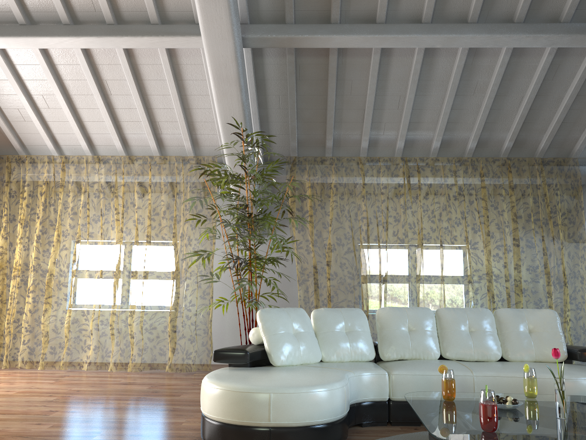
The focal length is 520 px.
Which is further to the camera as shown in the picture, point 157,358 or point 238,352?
point 157,358

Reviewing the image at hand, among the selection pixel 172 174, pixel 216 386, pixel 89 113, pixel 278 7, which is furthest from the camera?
pixel 172 174

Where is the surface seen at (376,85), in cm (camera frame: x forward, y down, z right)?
(549, -142, 88)

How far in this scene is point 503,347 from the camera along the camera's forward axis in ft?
13.3

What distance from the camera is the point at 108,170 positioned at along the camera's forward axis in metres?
14.4

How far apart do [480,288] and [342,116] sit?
22.3 feet

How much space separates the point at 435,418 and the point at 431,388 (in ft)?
3.92

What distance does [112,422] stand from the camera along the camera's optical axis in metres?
3.56

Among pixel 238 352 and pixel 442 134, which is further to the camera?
pixel 442 134

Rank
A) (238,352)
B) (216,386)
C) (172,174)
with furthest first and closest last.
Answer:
(172,174) > (238,352) > (216,386)

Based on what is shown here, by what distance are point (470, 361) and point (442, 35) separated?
288 cm

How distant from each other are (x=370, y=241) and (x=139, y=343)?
6.37 m

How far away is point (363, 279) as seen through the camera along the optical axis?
15699mm

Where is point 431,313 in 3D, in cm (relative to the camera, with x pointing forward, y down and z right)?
(420, 76, 112)

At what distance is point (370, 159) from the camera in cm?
1227

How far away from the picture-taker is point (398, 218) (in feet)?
39.1

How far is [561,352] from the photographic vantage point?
3946 mm

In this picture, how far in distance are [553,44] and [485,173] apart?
274 inches

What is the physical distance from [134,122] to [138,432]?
385 cm

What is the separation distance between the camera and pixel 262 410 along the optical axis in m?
2.79

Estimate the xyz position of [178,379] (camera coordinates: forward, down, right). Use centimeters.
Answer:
(549, 168, -121)

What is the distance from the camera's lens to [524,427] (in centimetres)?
226
